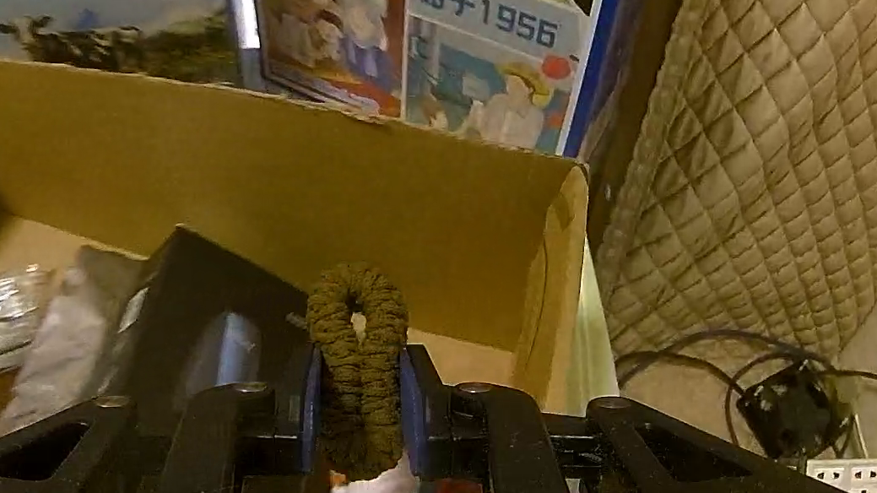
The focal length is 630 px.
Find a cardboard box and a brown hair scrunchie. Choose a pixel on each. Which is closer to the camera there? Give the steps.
Cardboard box: pixel (54, 160), depth: about 29.1 cm
Brown hair scrunchie: pixel (359, 423), depth: about 13.1 cm
Depths: 13.1 < 29.1
Closer to the camera: brown hair scrunchie
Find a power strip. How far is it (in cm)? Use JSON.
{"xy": [869, 480], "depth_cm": 42.6}
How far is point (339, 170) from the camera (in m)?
0.235
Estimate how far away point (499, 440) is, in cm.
8.0
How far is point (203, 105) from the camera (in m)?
0.232
